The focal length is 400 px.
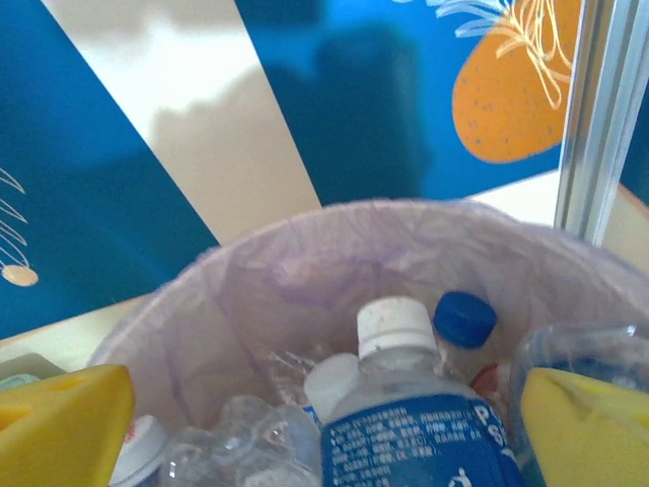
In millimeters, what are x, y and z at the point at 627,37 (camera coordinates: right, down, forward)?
(230, -156, 299)

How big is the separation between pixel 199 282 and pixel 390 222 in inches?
4.47

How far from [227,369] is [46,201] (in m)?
0.27

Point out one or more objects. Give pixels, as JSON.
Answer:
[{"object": "clear bottle", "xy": [417, 425]}]

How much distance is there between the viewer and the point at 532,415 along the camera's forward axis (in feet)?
0.30

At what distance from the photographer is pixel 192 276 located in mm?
225

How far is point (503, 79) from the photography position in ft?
1.13

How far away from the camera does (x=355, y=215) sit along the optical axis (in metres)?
0.23

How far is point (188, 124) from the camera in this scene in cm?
34.4

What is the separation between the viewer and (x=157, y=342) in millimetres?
218

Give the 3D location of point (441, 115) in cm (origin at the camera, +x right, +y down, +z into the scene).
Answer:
(10.9, -11.7, 36.3)

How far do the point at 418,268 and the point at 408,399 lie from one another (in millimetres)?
122

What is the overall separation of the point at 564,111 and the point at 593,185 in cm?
8.6

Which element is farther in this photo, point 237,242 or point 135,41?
point 135,41

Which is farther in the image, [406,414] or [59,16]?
[59,16]

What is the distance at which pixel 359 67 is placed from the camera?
12.78 inches

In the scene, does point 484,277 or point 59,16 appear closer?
point 484,277

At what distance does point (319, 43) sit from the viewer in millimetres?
308
